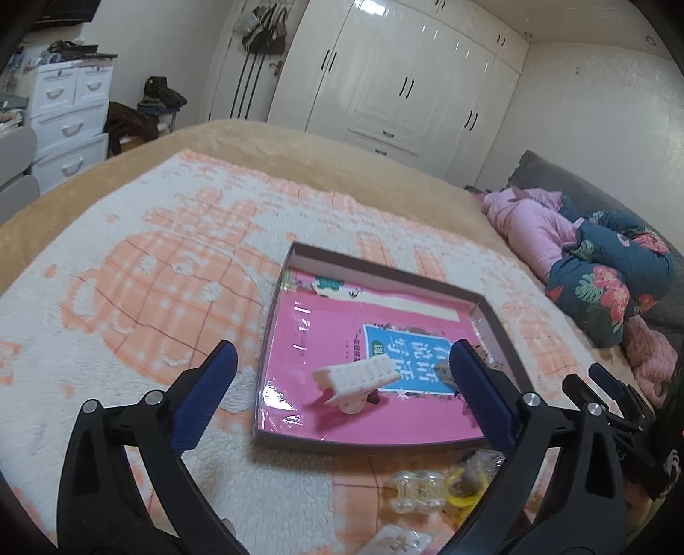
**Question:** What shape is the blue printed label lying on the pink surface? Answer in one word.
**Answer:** Rectangular

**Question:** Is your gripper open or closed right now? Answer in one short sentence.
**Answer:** The gripper is open.

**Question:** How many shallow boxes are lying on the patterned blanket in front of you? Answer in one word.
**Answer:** One

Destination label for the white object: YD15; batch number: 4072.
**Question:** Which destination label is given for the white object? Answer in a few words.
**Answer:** Label YD15

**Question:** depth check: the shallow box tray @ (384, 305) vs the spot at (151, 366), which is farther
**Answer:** the shallow box tray @ (384, 305)

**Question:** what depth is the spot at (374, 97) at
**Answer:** 216 cm

